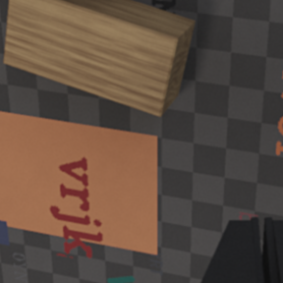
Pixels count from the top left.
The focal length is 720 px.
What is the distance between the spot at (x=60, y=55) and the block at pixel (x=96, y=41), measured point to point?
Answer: 18 millimetres.
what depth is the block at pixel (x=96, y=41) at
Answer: 285 millimetres.
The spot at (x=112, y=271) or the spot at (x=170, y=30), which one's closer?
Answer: The spot at (x=170, y=30).
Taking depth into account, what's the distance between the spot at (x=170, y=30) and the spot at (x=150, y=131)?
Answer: 60 millimetres.
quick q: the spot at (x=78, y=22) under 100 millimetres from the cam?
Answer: No.
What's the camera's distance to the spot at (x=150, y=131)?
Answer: 324 millimetres.
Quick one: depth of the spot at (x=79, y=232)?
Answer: 364 millimetres.
